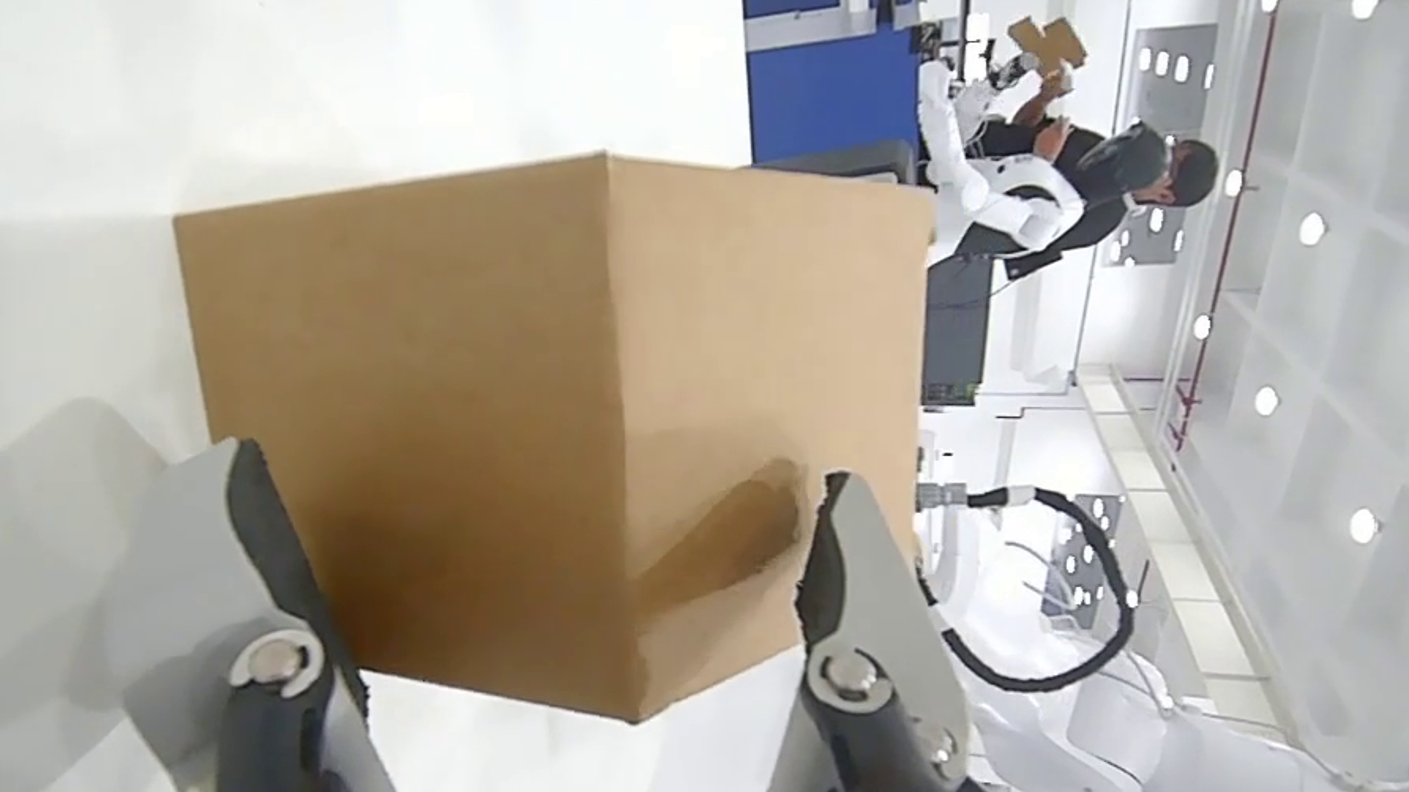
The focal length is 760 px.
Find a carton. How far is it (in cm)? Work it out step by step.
Position in the image: (527, 407)
Opposite edges: (544, 162), (625, 721)
Apparent size = sqrt((625 - 544)^2 + (721 - 162)^2) = 565 px
Physical size ≈ 7.9 cm
Distance = focal length * physical size / apparent size = 760 * 7.9 / 565 = 10.6 cm
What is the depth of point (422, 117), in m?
0.188
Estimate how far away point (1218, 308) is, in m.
5.857
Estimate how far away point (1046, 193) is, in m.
2.163
